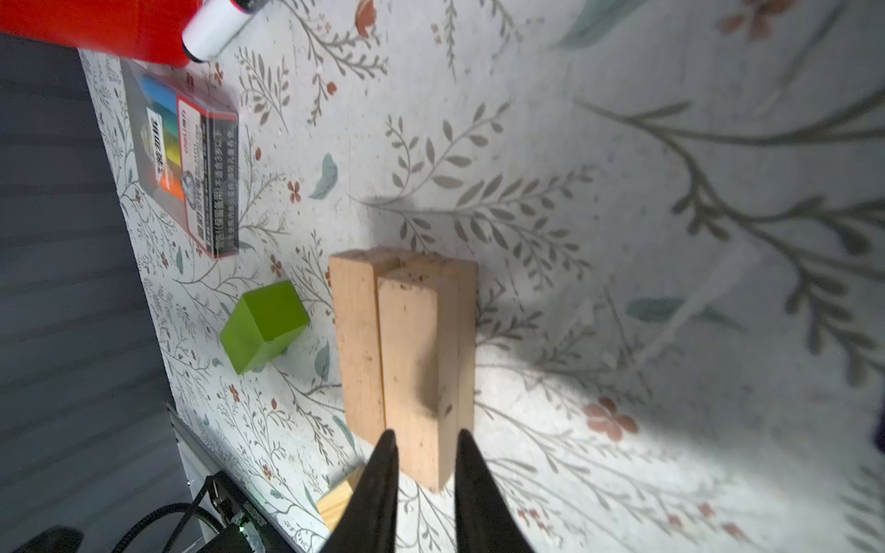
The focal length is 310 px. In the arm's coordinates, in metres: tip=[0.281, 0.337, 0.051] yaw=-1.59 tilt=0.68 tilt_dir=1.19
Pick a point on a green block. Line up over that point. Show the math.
Green block: at (268, 319)
Going straight down, the gripper lands at: (454, 414)
Error right in the picture ≈ -0.122 m
Error up in the picture ≈ 0.005 m
Picture right, in the arm's axes = (cos(yaw), sin(yaw)) = (cos(-1.59), sin(-1.59)) = (-0.019, -1.000)
Picture up, in the arm's axes = (-sin(yaw), cos(yaw)) = (1.000, -0.019)
Move = error right * picture right + error up * picture up = -0.122 * (-0.019, -1.000) + 0.005 * (1.000, -0.019) = (0.007, 0.122) m
Target = tip + move = (0.281, 0.337) + (0.007, 0.122) = (0.288, 0.459) m
Length of the move = sqrt(0.007^2 + 0.122^2) = 0.122 m
Lined up before the move (within 0.02 m)? 0.122 >= 0.02, so no
